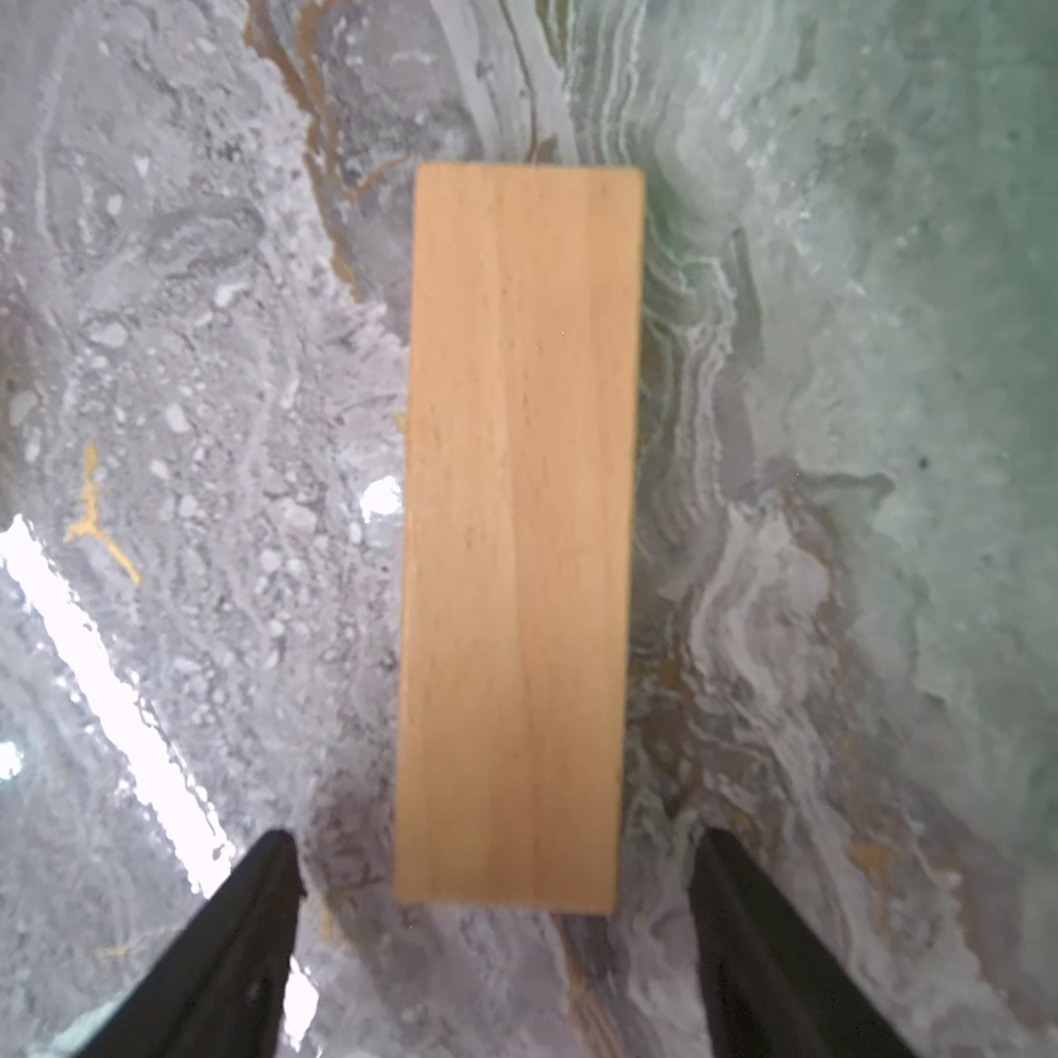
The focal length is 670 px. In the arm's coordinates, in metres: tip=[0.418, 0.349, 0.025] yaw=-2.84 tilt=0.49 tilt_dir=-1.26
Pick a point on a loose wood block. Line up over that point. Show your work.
Loose wood block: pixel (519, 522)
Where the gripper would land: (490, 871)
Offset right in the picture ≈ 0.003 m
Offset up in the picture ≈ 0.047 m
Picture right, in the arm's axes = (cos(yaw), sin(yaw)) = (cos(-2.84), sin(-2.84)) = (-0.955, -0.297)
Picture up, in the arm's axes = (-sin(yaw), cos(yaw)) = (0.297, -0.955)
Move = offset right × picture right + offset up × picture up = 0.003 × (-0.955, -0.297) + 0.047 × (0.297, -0.955) = (0.011, -0.046) m
Target = tip + move = (0.418, 0.349) + (0.011, -0.046) = (0.429, 0.303) m
Length of the move = √(0.011² + (-0.046)²) = 0.047 m
Lined up before moving (within 0.02 m)? 0.047 ≥ 0.02, so no
